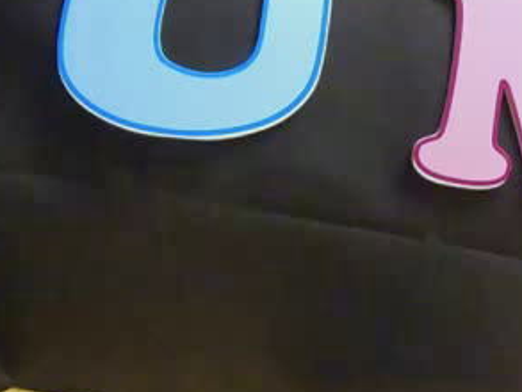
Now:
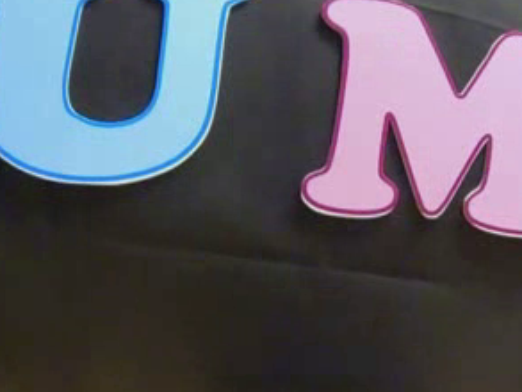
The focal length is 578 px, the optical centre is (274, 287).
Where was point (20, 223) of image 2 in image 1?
[100, 181]
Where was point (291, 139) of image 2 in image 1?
[399, 103]
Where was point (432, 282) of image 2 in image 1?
out of view
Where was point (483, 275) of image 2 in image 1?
out of view
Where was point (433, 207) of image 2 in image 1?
out of view
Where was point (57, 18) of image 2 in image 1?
out of view
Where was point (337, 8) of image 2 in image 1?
out of view
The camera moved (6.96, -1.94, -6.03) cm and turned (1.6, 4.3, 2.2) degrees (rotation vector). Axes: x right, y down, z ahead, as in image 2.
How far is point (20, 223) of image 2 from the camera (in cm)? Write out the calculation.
Same point in image 1: (100, 181)
Lens distortion: too large to triangulate
Depth: about 67.4 cm
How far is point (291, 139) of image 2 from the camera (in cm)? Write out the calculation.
Same point in image 1: (399, 103)
Lens distortion: too large to triangulate
Depth: about 71.0 cm
